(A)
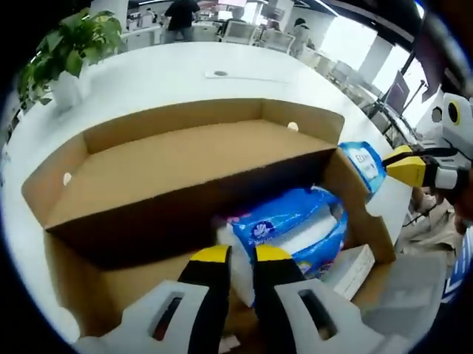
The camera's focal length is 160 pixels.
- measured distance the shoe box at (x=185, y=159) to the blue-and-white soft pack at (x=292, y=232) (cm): 10.8
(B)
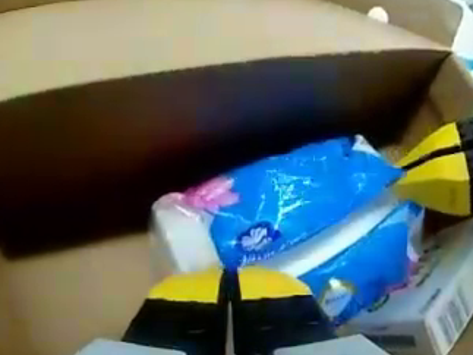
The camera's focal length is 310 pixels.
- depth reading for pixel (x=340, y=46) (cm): 12.0
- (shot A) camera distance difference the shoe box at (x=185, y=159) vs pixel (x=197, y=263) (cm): 4.0
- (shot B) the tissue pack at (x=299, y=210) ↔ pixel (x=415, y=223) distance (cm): 7.0
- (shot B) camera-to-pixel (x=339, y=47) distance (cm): 11.8
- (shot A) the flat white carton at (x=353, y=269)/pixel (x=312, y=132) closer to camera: flat white carton at (x=353, y=269)
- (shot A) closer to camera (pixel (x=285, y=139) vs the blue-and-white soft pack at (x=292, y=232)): blue-and-white soft pack at (x=292, y=232)
